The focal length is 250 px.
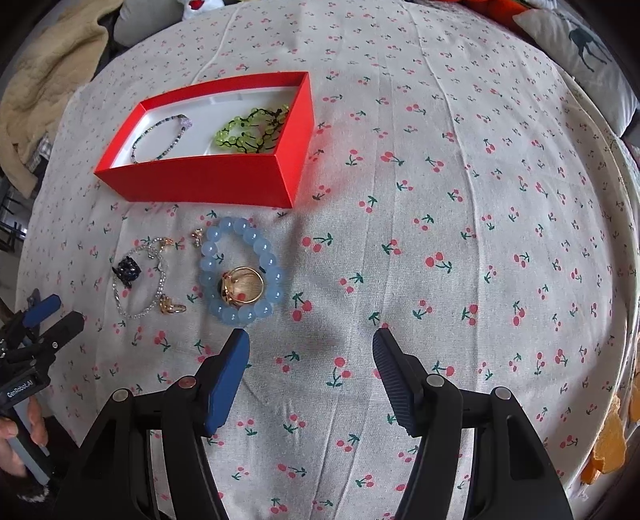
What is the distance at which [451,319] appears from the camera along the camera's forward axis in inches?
5.30

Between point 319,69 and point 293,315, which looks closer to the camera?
point 293,315

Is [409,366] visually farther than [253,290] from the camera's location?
No

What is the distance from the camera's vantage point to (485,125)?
6.57 inches

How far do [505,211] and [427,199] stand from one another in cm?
7.3

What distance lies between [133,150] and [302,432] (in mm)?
262

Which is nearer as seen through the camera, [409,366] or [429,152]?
[409,366]

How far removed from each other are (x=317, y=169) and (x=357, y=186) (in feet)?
0.109

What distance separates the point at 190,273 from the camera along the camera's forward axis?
6.47 inches

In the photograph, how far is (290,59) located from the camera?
0.669 ft

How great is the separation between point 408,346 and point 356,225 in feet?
0.270

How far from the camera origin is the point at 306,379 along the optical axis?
0.423 ft

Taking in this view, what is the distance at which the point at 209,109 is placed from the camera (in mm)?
163

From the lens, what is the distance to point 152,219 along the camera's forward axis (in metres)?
0.178

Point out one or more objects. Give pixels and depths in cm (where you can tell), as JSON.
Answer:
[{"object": "deer-print pillow", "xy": [580, 48]}, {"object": "thin dark beaded bracelet", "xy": [160, 136]}, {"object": "red box", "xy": [208, 180], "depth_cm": 14.4}, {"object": "green beaded bracelet", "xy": [252, 130]}, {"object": "clear bead bracelet", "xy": [138, 280]}, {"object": "beige blanket", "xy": [44, 80]}]

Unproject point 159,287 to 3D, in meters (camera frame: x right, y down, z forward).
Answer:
(-0.119, 0.014, 0.163)

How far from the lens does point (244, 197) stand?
161 mm

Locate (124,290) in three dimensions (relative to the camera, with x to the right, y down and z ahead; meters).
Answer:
(-0.162, 0.018, 0.165)
